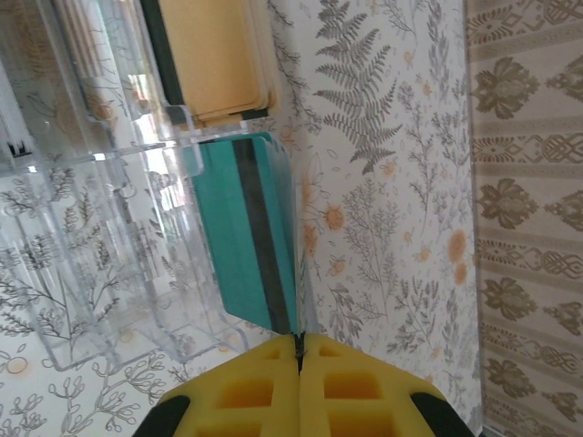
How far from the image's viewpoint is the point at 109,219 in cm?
20.7

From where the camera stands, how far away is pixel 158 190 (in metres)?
0.221

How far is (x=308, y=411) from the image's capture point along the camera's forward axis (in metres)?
0.059

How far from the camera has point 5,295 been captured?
0.601 ft

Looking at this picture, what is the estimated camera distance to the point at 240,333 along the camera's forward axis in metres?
0.270

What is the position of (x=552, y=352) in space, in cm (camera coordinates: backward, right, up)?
(-46.9, 34.5, -18.0)

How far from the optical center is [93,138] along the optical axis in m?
0.197

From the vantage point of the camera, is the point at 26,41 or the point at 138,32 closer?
the point at 138,32

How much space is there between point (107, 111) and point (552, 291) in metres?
0.519

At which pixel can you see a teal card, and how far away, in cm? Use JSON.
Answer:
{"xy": [246, 237], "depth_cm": 15.3}

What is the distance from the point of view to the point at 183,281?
238 millimetres

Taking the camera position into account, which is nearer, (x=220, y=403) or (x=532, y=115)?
(x=220, y=403)

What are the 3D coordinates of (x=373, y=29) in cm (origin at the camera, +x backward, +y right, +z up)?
(-30.7, 6.9, 16.4)

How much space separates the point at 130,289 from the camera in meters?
0.219

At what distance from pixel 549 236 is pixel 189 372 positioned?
0.428 meters

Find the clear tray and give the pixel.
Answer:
(91, 273)

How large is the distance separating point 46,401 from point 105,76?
0.615 feet

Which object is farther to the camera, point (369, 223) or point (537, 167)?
point (537, 167)

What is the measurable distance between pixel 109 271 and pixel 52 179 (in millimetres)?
60
